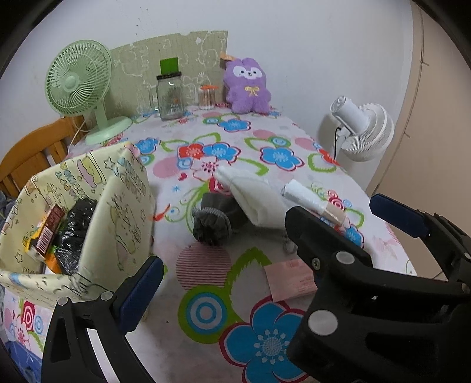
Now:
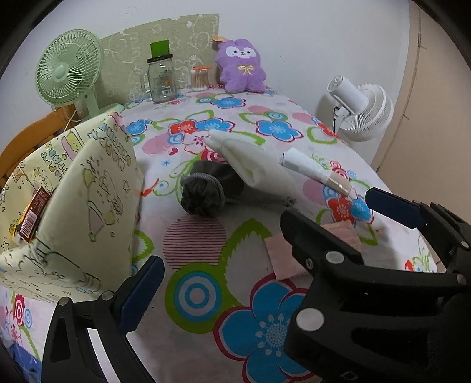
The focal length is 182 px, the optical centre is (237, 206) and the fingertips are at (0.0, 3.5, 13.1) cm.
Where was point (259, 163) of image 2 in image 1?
[262, 204]
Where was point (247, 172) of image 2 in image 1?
[252, 210]
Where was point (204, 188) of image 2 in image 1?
[214, 222]
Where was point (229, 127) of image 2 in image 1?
[235, 153]
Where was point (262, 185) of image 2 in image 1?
[264, 224]
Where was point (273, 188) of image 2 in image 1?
[273, 225]
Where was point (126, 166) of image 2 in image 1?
[142, 196]
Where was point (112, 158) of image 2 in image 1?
[131, 191]
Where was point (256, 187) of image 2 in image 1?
[259, 225]
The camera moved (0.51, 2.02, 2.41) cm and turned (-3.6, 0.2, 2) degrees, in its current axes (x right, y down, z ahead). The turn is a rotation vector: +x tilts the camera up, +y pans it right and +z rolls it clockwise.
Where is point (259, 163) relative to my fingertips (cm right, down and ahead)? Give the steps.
Same point in image 1: (262, 204)
Lens distortion: small
Corrected for the turn = (262, 204) rotated by (3.6, -0.2, -2) degrees = (261, 192)
Shift in y = 192 − 163 = 29 px
Pixels from centre = 192 − 206 = -14 px
Depth = (focal length × move down − pixels from centre × move ahead) / shift = (182 × 2.02 − (-14) × 2.41) / 29 = (367.64 − (-33.74)) / 29 = 401.38 / 29 = 13.8 cm
Right of the camera = (x − centre x) × depth / focal length = (259 − 237) × 13.8 / 182 = 1.7 cm
Down from the camera = (y − centre y) × depth / focal length = (163 − 206) × 13.8 / 182 = -3.3 cm
From the fingertips = (right, down, depth) − fingertips = (1.7, -3.3, 13.8) − (0.0, 3.5, 13.1) = (1.7, -6.8, 0.7) cm
Between the fingers? no
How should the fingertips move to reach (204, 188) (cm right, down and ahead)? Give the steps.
Same point in image 1: (214, 222)
Lens distortion: small
Corrected for the turn = (214, 222) rotated by (3.6, -0.2, -2) degrees = (214, 211)
Shift in y = 211 − 188 = 23 px
Pixels from centre = 211 − 206 = 5 px
Depth = (focal length × move down − pixels from centre × move ahead) / shift = (182 × 2.02 − 5 × 2.41) / 23 = (367.64 − 12.05) / 23 = 355.59 / 23 = 15.5 cm
Right of the camera = (x − centre x) × depth / focal length = (204 − 237) × 15.5 / 182 = -2.8 cm
Down from the camera = (y − centre y) × depth / focal length = (188 − 206) × 15.5 / 182 = -1.5 cm
From the fingertips = (right, down, depth) − fingertips = (-2.8, -1.5, 15.5) − (0.0, 3.5, 13.1) = (-2.8, -5.0, 2.4) cm
Between the fingers? no
